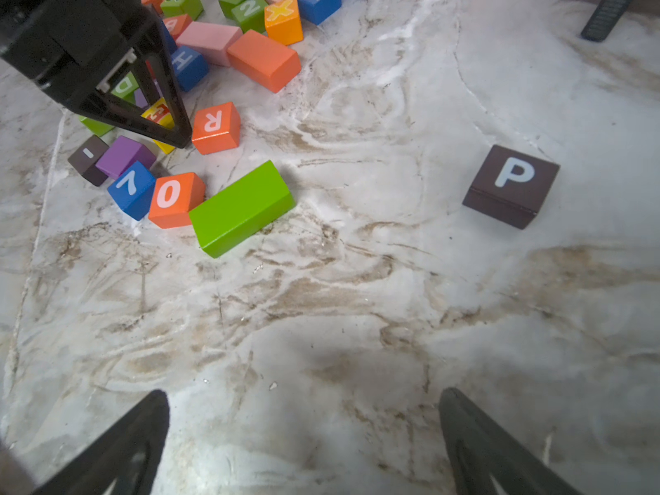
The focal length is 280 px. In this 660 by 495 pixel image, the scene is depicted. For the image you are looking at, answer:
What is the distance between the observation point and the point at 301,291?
150mm

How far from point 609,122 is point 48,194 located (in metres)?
0.39

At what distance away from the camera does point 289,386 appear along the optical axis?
13.3 centimetres

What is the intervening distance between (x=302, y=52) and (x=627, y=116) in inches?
8.31

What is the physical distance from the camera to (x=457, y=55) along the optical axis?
199 millimetres

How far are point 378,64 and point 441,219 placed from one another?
0.13 m

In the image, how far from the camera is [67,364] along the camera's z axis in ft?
0.50

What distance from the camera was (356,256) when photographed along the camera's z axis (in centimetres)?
15.3

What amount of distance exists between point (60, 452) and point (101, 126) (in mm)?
228

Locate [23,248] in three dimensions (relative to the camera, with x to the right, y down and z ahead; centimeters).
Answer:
(-24.0, 0.1, 19.6)

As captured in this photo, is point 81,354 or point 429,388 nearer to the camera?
point 429,388

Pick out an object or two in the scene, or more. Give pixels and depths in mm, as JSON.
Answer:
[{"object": "green bar", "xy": [242, 207], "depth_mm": 159}]

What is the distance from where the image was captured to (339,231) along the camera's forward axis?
161mm

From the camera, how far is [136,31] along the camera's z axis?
13.7 centimetres

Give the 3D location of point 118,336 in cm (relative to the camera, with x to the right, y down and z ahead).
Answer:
(-12.7, 5.0, 15.5)

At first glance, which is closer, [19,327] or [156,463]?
[156,463]

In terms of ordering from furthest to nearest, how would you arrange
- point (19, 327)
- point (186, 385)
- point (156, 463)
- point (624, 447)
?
point (19, 327) > point (186, 385) > point (624, 447) > point (156, 463)

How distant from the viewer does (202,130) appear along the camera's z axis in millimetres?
192
